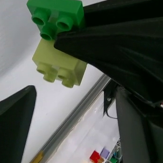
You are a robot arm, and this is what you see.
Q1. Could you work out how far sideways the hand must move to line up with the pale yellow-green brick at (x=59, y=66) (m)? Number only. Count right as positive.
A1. -0.008

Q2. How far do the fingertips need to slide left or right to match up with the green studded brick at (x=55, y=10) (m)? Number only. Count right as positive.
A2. -0.008

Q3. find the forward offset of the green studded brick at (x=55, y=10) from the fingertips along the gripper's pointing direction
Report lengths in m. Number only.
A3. 0.008

